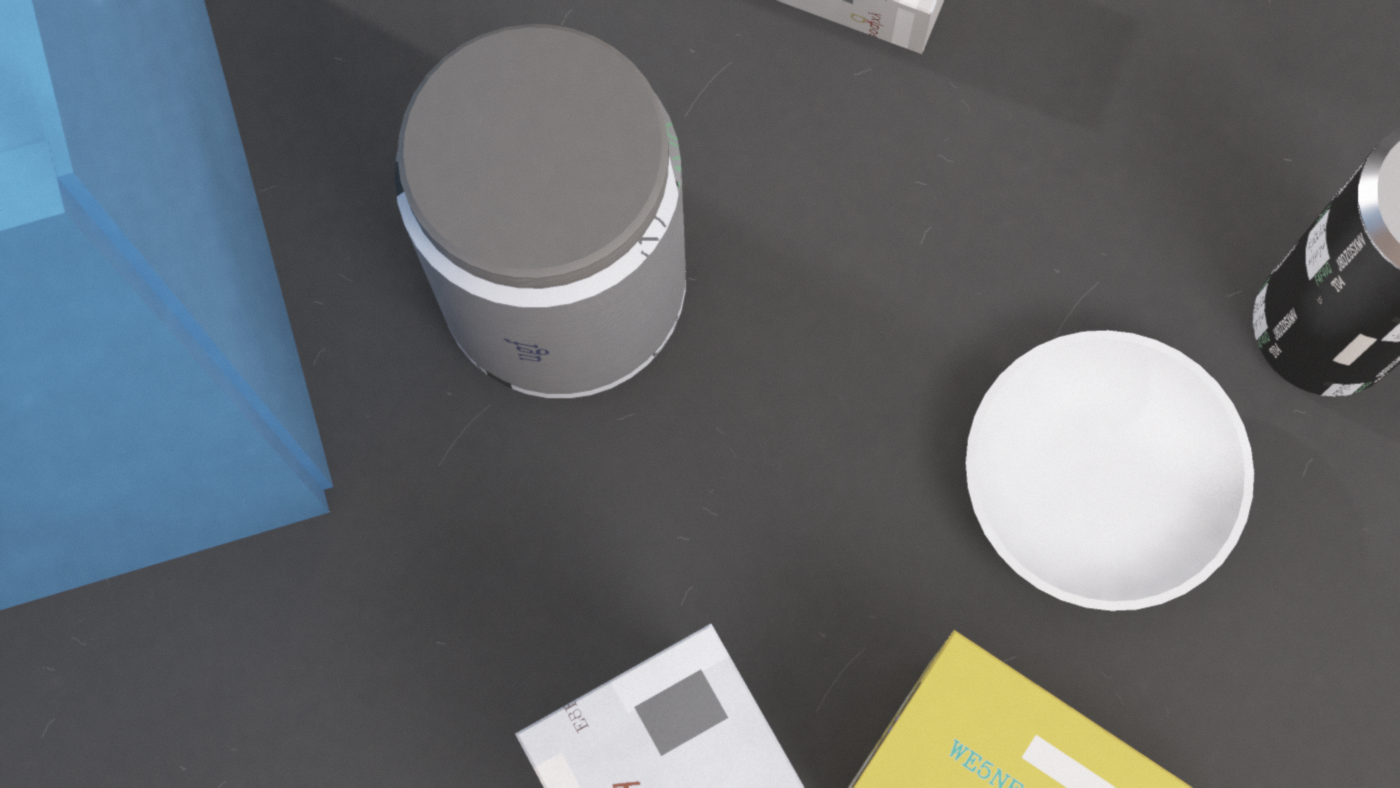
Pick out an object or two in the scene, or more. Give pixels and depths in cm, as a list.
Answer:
- bowl [1110, 470]: 72.4 cm

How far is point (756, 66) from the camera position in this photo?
2.520ft

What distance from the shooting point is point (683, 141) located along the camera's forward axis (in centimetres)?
76.1

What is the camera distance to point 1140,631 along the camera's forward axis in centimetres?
71.3

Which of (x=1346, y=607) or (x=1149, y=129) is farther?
(x=1149, y=129)

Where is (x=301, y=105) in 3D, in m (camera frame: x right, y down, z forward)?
(-0.147, -0.106, 0.766)

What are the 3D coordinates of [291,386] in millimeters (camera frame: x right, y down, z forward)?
(-136, -2, 694)

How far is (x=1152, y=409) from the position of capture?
0.727 m

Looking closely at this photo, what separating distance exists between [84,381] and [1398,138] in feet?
1.252

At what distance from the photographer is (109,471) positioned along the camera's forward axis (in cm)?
60.6

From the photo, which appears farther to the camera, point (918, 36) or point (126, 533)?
point (918, 36)

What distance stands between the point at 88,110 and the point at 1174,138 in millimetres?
426

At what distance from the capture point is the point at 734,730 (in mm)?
572

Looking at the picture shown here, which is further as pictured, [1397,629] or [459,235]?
[1397,629]

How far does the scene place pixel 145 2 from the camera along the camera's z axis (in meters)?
0.617

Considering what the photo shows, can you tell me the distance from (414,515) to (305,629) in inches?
2.12

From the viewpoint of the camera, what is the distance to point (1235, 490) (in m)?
0.707

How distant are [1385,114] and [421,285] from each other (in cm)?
35.7
